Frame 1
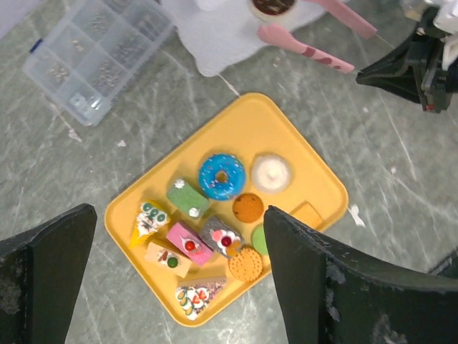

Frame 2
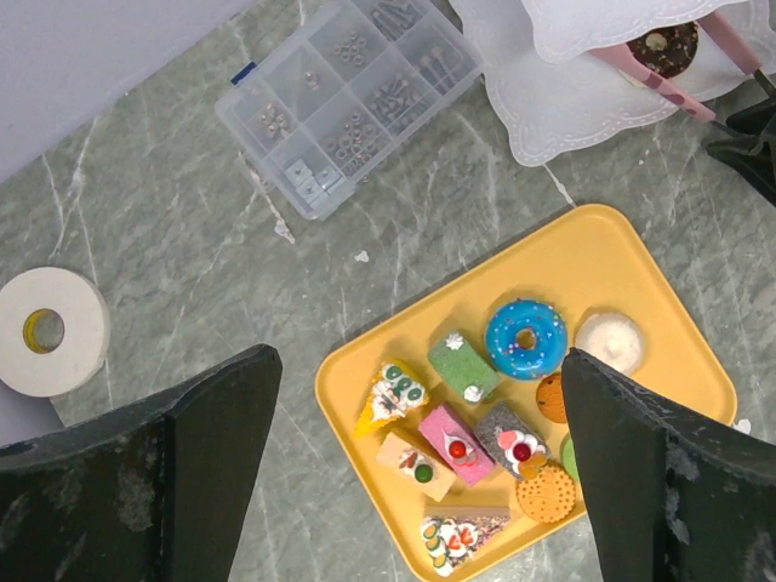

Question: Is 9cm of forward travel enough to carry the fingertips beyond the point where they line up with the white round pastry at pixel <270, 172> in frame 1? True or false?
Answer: false

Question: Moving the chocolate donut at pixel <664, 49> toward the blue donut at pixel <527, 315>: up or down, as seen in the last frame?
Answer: down

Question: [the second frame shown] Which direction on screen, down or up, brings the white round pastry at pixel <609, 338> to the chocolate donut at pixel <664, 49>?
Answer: up

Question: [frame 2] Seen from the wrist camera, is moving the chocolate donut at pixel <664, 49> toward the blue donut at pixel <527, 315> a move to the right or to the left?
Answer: left

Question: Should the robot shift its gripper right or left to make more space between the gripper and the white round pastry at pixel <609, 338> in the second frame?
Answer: left

